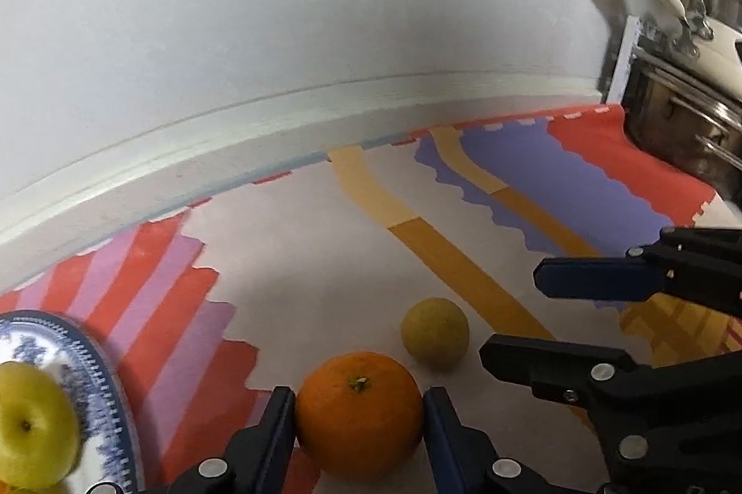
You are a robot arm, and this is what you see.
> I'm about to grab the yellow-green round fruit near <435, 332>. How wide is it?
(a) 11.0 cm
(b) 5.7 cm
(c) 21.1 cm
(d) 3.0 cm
d
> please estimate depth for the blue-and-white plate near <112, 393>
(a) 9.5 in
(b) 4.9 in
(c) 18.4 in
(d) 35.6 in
b
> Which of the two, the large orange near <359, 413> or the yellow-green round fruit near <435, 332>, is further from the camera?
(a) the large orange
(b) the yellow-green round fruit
b
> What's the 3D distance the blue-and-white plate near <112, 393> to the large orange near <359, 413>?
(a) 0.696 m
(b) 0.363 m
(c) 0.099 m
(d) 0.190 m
c
